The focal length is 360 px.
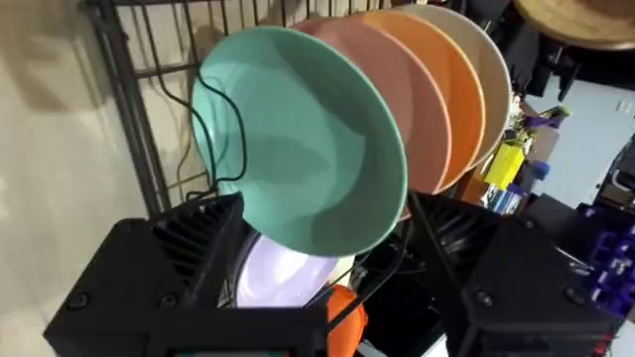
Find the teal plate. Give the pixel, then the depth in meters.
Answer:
[299, 149], 0.256 meters

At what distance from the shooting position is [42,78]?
8.32 inches

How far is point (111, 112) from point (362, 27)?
7.07 inches

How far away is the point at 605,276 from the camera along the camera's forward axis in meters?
3.51

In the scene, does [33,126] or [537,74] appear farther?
[537,74]

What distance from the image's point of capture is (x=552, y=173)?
3.60 m

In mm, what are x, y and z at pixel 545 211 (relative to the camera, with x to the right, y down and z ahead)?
(1917, 329, 3110)

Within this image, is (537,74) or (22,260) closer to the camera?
(22,260)

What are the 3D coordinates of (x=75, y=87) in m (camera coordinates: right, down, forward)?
(-0.153, -0.053, 0.225)

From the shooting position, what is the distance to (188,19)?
253 millimetres

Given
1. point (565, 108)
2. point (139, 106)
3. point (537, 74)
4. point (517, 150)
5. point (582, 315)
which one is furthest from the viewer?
point (537, 74)

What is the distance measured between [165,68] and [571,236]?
3803 mm

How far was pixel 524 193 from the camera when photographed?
7.861 ft

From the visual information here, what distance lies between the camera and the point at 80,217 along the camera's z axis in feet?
0.85

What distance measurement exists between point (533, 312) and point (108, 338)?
0.13 metres

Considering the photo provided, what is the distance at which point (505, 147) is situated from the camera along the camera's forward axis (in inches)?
59.35

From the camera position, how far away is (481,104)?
0.896ft

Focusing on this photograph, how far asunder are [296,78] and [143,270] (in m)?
0.15
